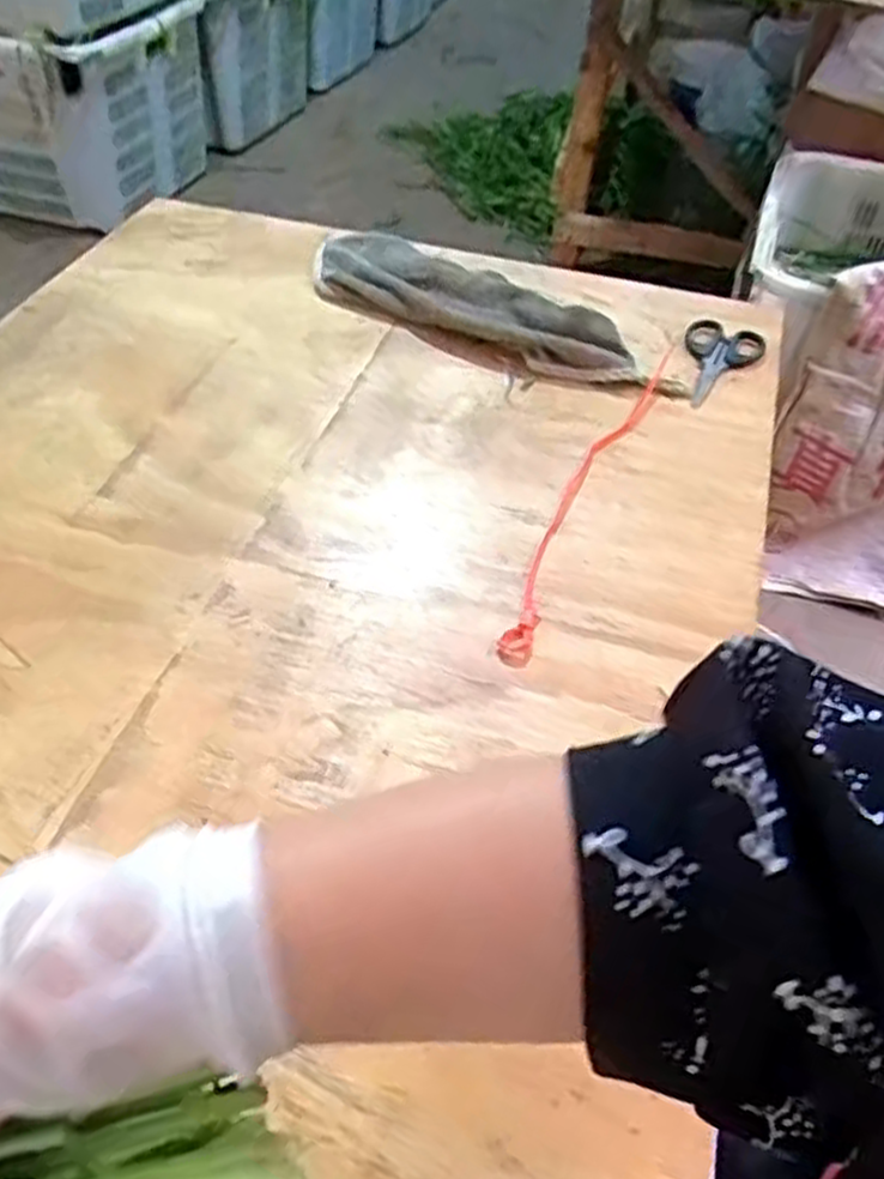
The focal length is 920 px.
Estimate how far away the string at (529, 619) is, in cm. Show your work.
Edge pixels: (670, 347), (515, 666)
True span ≈ 23.5 cm
Span in pixels = √((670 - 515)² + (666 - 347)²) = 355 px
Distance from the camera = focal length · true span / span in pixels = 920 · 23.5 / 355 = 60.9 cm
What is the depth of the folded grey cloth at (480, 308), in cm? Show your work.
Edge pixels: (319, 249), (647, 377)
True span ≈ 28.2 cm
Span in pixels = √((647 - 319)² + (377 - 249)²) = 352 px
Distance from the camera = focal length · true span / span in pixels = 920 · 28.2 / 352 = 73.7 cm
